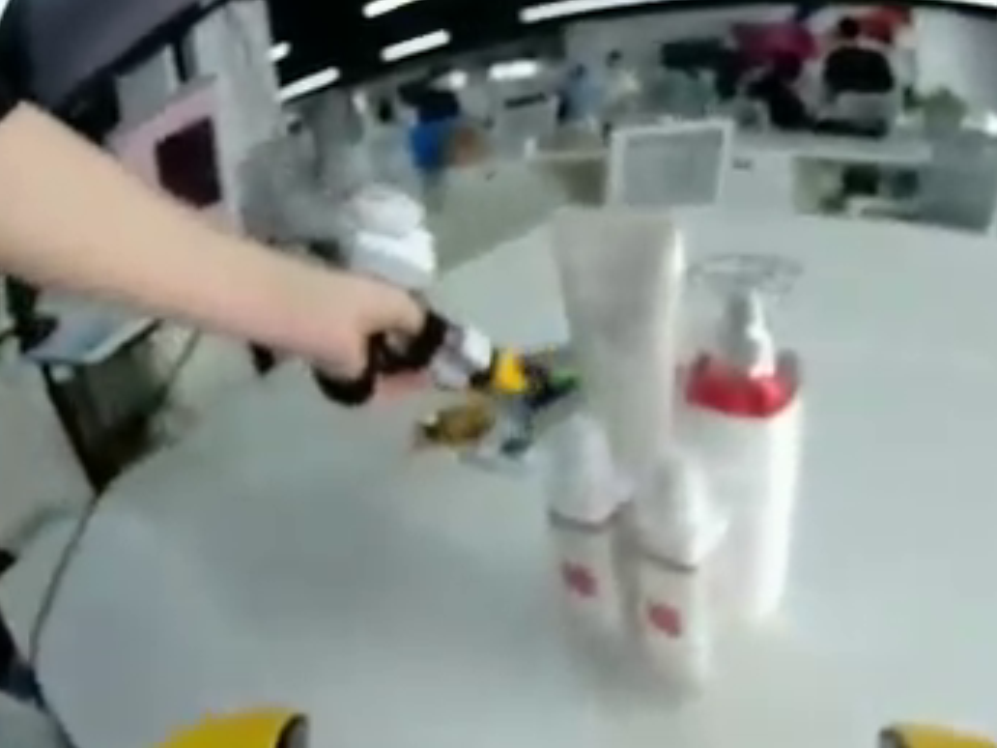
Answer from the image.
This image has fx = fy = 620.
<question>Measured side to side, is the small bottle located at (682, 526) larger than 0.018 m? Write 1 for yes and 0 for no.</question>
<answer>1</answer>
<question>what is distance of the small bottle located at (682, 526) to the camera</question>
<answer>0.199 m</answer>
